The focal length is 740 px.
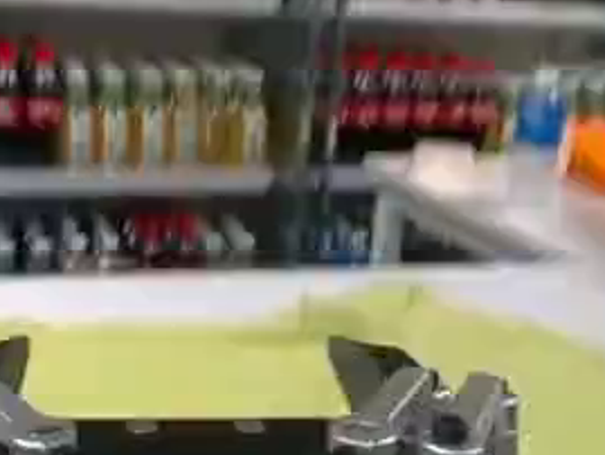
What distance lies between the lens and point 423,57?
1730 mm

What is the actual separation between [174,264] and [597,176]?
76.1 cm

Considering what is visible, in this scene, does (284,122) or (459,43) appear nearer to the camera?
(284,122)

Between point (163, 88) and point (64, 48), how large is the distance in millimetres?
345

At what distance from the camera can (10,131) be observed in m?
1.32

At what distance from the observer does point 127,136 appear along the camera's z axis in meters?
1.41

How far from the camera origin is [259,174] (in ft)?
5.02

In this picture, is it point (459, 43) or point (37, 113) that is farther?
point (459, 43)

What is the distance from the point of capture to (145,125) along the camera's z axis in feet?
4.64

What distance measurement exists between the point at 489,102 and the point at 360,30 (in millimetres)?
330

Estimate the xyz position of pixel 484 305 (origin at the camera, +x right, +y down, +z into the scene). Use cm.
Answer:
(17.0, 7.3, 78.9)

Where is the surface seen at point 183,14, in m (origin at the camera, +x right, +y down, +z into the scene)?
(-0.277, -0.501, 1.707)

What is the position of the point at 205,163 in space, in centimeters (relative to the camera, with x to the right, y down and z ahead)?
(-19.6, -12.9, 149.3)

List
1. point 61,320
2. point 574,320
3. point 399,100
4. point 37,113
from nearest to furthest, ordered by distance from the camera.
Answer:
1. point 61,320
2. point 574,320
3. point 37,113
4. point 399,100

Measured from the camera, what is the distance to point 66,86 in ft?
4.42

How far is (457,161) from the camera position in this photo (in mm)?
1380

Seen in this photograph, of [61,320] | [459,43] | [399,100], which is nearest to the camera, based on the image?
[61,320]

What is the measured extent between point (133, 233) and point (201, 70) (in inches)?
14.18

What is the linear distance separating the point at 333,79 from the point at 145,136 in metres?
0.38

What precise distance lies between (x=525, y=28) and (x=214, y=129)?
1015mm

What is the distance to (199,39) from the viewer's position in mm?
1750

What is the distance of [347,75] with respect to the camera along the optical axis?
63.62 inches

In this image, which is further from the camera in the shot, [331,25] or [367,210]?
[367,210]
